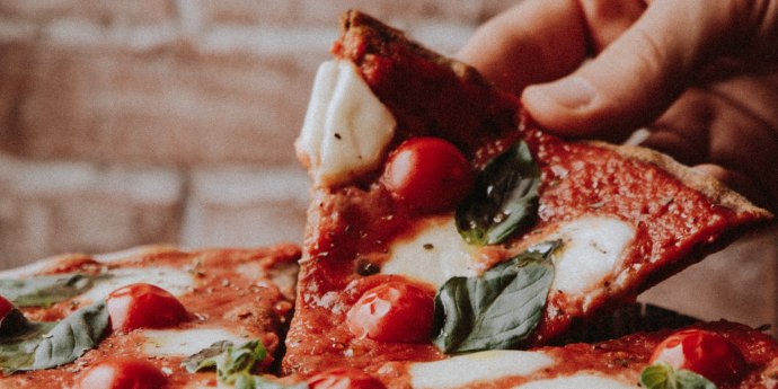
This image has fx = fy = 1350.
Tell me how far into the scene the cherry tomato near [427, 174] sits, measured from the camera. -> around 39.4 cm
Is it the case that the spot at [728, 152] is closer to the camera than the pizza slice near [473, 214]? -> no
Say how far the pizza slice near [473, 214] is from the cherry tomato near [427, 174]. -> around 1.8 cm
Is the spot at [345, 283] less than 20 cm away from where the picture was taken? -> no
